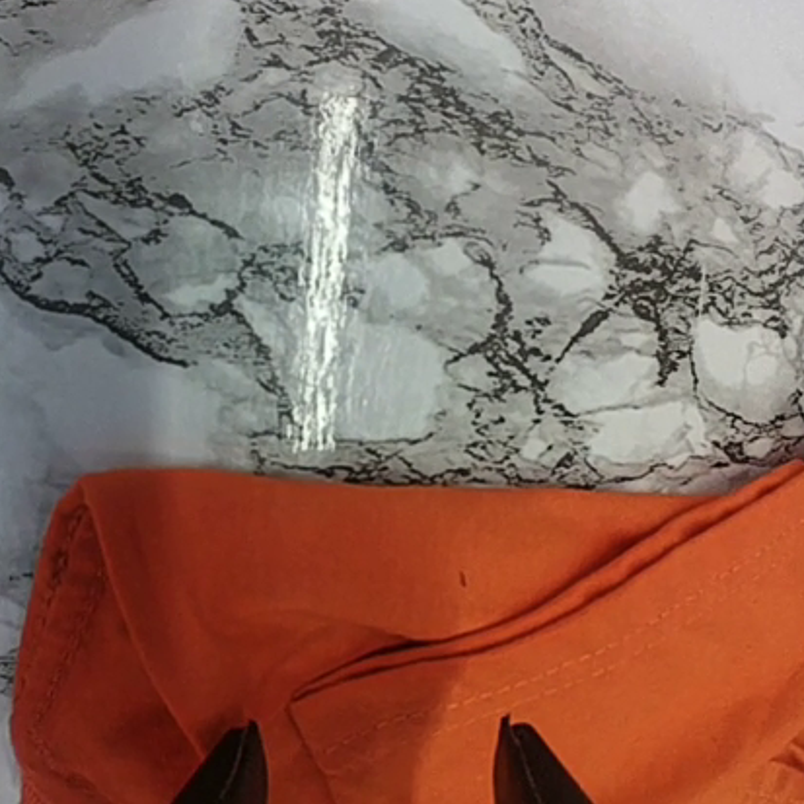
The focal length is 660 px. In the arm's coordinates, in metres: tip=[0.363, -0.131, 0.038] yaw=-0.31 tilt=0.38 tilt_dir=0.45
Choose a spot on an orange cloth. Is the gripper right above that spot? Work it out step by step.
Orange cloth: at (748, 670)
Going straight down, the gripper lands at: (352, 696)
Error right in the image ≈ 0.105 m
Error up in the image ≈ -0.024 m, after correcting for the viewing angle (in raw pixels, the point is above the landing spot)
Image right, in the arm's axes = (cos(yaw), sin(yaw)) = (cos(-0.31), sin(-0.31)) = (0.952, -0.305)
Image up, in the arm's axes = (-sin(yaw), cos(yaw)) = (0.305, 0.952)
Move = error right × image right + error up × image up = 0.105 × (0.952, -0.305) + (-0.024) × (0.305, 0.952) = (0.093, -0.055) m
New position = tip + move = (0.363, -0.131) + (0.093, -0.055) = (0.456, -0.186) m
Length of the move = √(0.093² + (-0.055)²) = 0.108 m
Lined up (within 0.02 m)? 0.108 ≥ 0.02, so no
